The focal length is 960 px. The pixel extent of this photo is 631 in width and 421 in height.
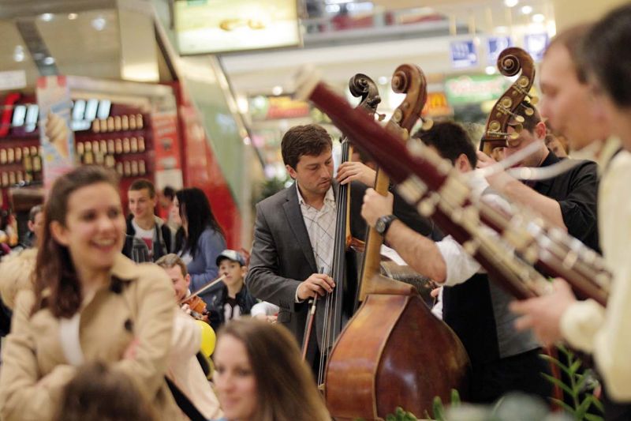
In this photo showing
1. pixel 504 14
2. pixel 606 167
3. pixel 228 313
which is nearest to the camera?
pixel 606 167

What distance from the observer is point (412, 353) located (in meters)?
3.07

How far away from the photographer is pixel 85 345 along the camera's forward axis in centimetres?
247

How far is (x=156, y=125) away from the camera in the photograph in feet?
39.3

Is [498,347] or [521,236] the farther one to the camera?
[498,347]

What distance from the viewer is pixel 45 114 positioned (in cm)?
1000

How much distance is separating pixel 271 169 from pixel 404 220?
19780 mm

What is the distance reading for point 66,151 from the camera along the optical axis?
32.8 ft

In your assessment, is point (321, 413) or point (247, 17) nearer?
point (321, 413)

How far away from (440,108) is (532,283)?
2178 cm

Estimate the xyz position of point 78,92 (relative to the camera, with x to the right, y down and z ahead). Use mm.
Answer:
(-2594, -1295, 10492)

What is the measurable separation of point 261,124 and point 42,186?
1665 centimetres

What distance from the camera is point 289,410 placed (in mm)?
2547

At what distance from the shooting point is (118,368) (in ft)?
7.52

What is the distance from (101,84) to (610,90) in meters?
10.0

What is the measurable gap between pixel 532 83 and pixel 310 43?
64.3 ft

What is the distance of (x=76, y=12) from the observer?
1146 cm

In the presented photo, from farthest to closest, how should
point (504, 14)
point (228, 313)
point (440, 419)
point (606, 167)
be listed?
point (504, 14) → point (228, 313) → point (440, 419) → point (606, 167)

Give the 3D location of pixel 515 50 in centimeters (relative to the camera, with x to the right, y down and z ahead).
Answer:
(69, -55, 329)

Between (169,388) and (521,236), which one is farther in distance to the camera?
(169,388)

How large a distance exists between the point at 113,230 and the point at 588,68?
4.49 feet

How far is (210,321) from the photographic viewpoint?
19.8 ft

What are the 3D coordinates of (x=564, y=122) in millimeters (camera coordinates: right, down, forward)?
(501, -176, 1931)
